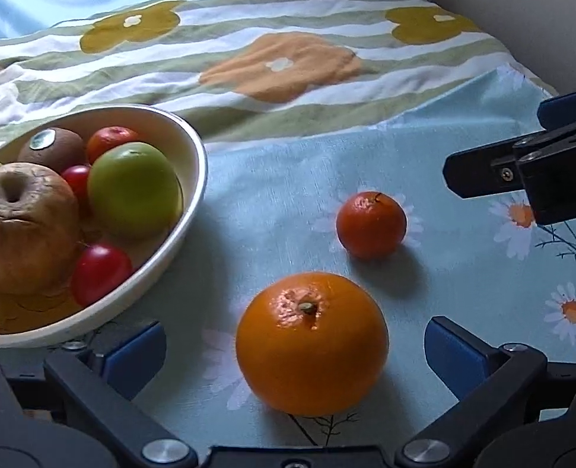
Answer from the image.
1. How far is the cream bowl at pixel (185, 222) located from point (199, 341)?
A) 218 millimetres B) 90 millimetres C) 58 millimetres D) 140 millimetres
C)
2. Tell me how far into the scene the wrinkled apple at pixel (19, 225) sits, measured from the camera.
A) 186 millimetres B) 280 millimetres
A)
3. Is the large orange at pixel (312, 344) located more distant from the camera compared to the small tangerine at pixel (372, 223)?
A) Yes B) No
B)
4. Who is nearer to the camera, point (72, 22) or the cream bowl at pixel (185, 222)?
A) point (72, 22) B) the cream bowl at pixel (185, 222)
B)
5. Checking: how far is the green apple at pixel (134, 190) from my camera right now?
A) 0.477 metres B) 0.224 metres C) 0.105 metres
B)
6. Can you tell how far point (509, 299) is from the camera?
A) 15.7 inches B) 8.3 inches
B)
